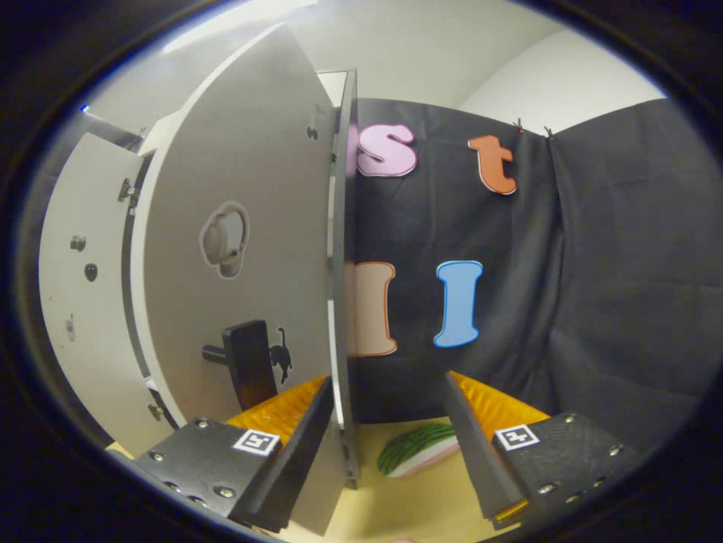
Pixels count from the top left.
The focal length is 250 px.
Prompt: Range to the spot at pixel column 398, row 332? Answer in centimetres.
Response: approx. 70.0 cm

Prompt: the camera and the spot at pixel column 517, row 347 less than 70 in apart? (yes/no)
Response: yes

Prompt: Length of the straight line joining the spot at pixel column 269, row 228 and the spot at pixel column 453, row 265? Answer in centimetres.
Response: approx. 61.7 cm

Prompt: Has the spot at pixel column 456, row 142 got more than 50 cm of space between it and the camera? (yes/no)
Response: yes

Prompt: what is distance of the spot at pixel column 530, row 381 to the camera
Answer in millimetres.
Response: approx. 710 mm

